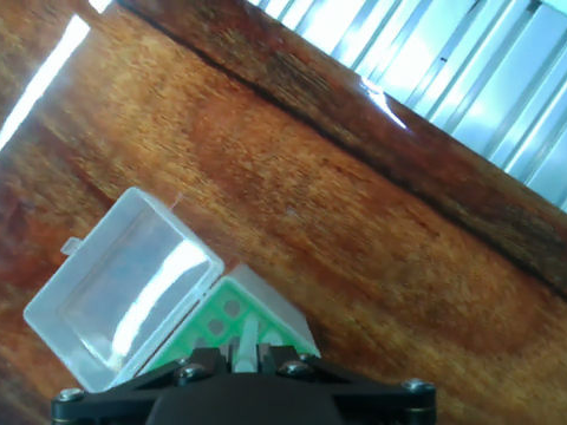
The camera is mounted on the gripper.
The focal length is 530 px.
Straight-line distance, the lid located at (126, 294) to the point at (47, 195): 5 in.
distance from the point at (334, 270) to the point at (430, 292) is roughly 3 in
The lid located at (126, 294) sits 19 in from the camera.
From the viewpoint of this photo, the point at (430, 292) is 19 in away.
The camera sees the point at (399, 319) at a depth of 19 in.
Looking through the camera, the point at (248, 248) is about 19 in away.
